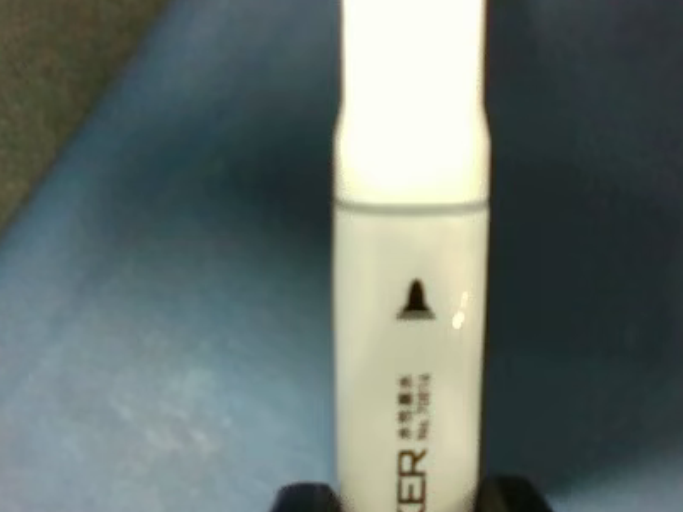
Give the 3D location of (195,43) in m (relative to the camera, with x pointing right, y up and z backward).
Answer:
(-0.017, 0.025, -0.125)

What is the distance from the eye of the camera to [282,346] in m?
0.134

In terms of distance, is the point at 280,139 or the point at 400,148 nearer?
the point at 400,148

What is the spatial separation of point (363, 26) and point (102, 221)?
0.052m

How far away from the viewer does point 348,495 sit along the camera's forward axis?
0.348 ft

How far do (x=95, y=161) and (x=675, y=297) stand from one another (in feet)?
0.245

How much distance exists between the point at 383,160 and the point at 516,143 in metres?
0.030

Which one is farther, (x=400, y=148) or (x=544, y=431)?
(x=544, y=431)

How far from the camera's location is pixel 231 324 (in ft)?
0.441

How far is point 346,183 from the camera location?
0.100 metres

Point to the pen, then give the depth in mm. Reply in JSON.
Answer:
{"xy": [407, 322], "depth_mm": 100}

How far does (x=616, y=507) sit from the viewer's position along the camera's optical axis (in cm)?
13.5

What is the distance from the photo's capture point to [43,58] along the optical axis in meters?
0.143

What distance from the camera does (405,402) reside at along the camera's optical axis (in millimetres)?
102

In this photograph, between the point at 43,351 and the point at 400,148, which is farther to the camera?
the point at 43,351

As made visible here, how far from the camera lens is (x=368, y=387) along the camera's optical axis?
10.2cm

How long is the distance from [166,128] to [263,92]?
13mm

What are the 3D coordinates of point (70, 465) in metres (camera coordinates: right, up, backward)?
(-0.038, -0.029, -0.144)
